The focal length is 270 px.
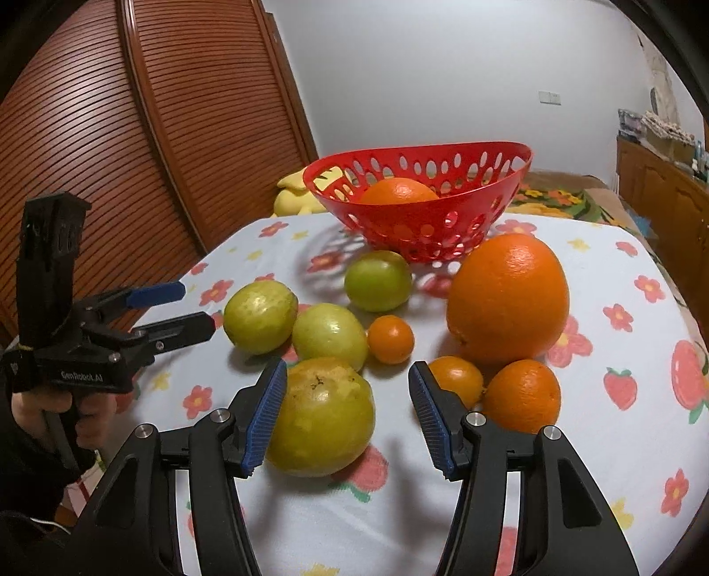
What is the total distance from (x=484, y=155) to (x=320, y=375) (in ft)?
1.132

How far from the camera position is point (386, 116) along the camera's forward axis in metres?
1.785

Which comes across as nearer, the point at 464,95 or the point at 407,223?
the point at 407,223

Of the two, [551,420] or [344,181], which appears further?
[344,181]

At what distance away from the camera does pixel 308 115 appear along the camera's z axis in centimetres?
200.0

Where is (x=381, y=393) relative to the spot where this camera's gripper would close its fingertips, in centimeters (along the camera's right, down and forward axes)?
(2.2, 3.0, 4.5)

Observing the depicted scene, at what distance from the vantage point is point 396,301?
0.212 metres

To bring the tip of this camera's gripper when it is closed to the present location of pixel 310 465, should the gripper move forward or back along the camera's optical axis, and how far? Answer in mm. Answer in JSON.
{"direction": "back", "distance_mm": 21}

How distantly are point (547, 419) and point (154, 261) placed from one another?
3.081 ft

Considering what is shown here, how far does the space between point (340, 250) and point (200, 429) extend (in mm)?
292

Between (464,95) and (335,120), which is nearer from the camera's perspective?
(464,95)

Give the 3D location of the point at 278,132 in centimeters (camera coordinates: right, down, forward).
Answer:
(-31.3, -73.8, 106.1)

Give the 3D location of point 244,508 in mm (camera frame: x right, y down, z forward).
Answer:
(-65, 137, 124)

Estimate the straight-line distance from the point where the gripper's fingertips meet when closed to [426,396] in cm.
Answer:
4.6

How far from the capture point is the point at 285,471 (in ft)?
0.369

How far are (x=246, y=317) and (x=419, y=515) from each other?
0.177 meters

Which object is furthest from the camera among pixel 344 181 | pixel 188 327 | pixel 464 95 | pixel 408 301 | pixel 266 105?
pixel 464 95

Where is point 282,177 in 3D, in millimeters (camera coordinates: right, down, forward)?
(-293, -529, 1135)

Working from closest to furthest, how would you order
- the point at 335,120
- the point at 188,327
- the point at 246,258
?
the point at 188,327, the point at 246,258, the point at 335,120

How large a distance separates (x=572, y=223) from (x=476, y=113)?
1836 millimetres

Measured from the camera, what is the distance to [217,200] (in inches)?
33.28

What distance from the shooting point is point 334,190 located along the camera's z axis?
319 millimetres

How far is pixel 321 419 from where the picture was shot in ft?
0.367

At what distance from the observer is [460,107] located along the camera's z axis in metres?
1.509

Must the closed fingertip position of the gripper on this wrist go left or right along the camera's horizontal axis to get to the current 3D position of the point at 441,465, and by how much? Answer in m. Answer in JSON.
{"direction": "right", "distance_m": 0.028}

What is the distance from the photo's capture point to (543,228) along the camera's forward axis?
0.270 metres

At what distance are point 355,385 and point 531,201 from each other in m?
1.151
